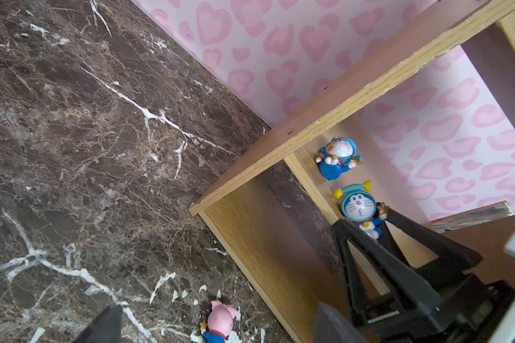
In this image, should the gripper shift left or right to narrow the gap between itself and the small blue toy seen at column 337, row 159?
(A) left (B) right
B
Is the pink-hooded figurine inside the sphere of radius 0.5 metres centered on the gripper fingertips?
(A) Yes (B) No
A
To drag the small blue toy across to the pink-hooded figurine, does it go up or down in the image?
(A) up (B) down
B
